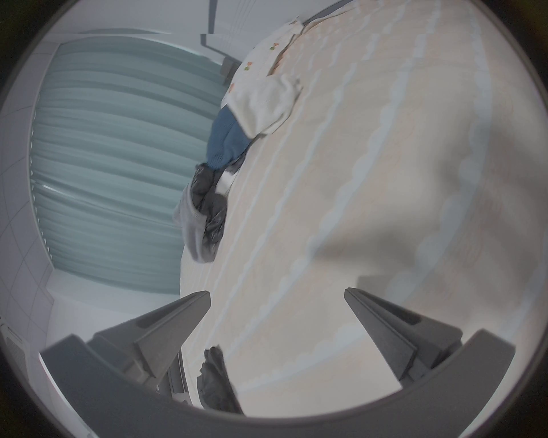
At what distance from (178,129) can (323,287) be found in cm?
156.1

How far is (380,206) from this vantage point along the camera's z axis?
9.2cm

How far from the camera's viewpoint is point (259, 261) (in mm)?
202

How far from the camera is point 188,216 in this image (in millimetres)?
334

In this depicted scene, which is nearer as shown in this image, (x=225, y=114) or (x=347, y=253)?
(x=347, y=253)

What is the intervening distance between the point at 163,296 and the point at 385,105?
317.8 centimetres

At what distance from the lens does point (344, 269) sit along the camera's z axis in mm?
105

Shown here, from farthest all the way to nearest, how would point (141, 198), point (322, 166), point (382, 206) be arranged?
point (141, 198), point (322, 166), point (382, 206)

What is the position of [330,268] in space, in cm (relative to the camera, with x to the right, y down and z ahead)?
(4.7, 4.1, 11.5)

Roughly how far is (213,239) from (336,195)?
12.80 inches

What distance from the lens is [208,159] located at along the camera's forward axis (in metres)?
0.38

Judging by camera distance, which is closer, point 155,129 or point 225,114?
point 225,114

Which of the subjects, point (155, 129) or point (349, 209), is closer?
point (349, 209)

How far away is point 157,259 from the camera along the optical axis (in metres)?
1.66

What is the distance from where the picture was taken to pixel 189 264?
0.79 metres

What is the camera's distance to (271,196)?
0.21 m

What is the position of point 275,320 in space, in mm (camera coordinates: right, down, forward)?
(2, 116, 150)

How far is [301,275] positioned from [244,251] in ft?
0.43

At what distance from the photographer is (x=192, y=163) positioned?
127.4 cm

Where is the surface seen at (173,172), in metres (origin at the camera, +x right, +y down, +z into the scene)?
(-0.980, -0.453, 1.238)

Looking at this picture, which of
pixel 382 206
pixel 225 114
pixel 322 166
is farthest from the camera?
pixel 225 114

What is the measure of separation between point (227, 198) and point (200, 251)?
15.9 cm

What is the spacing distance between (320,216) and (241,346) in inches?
9.42
